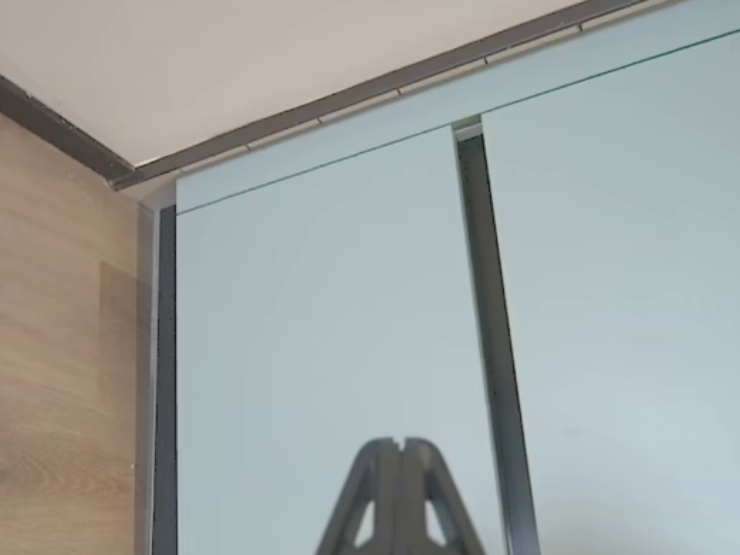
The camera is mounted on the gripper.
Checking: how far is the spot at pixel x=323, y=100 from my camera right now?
0.863 meters
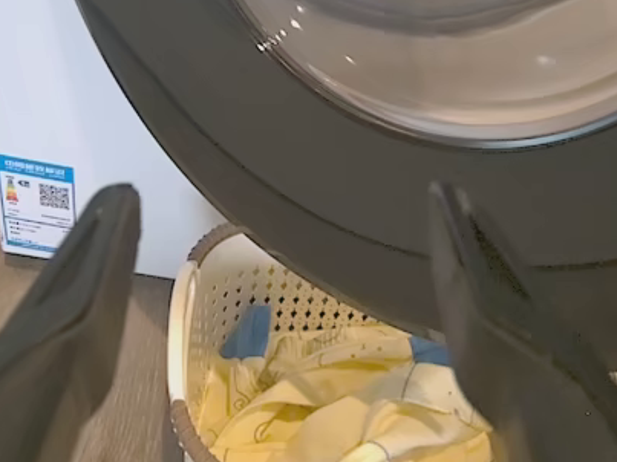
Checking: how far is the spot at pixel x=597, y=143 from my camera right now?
0.323 meters
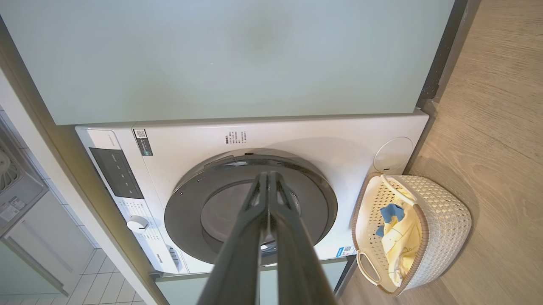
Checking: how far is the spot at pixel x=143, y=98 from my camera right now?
0.389 meters
